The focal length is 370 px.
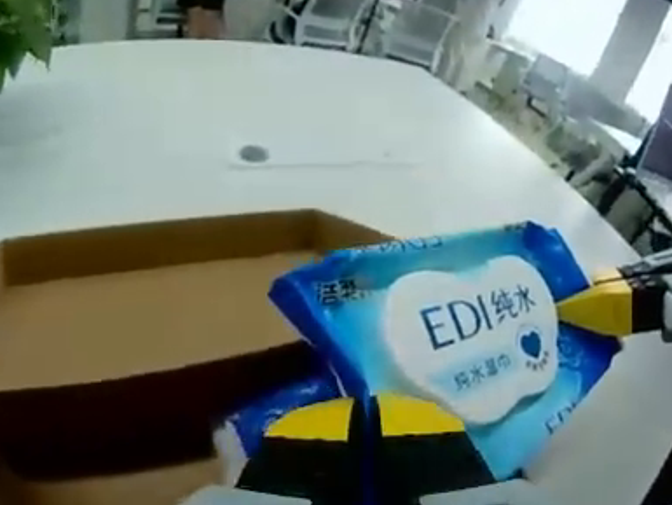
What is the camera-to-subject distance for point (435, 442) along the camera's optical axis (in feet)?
0.266

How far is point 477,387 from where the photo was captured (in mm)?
133

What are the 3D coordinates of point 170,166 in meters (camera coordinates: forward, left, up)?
(0.412, 0.205, 0.102)

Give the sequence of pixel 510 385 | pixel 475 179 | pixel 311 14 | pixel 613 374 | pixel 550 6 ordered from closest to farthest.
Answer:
pixel 510 385 → pixel 613 374 → pixel 475 179 → pixel 311 14 → pixel 550 6

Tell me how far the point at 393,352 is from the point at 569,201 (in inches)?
28.40

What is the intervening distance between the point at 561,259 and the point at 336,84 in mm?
692

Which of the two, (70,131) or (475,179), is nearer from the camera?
(70,131)

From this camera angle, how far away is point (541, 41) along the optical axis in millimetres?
3923

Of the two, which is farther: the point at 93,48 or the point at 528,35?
the point at 528,35

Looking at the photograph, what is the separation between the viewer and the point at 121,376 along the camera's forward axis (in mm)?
152

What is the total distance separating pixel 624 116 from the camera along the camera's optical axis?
3090 mm

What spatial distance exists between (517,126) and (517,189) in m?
3.682

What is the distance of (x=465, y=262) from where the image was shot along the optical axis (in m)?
0.165

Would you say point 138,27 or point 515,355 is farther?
point 138,27

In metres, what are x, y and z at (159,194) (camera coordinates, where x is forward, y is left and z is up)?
(0.373, 0.197, 0.061)

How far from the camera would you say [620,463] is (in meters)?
0.249

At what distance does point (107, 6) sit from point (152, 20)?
0.421 m

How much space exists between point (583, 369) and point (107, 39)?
322.8 cm

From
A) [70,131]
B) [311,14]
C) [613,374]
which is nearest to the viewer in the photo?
[613,374]

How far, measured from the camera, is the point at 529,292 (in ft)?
0.566

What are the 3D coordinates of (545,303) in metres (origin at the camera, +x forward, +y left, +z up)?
(0.175, -0.112, -0.029)

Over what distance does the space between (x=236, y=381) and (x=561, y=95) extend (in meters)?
4.692

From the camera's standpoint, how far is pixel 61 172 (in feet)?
1.159
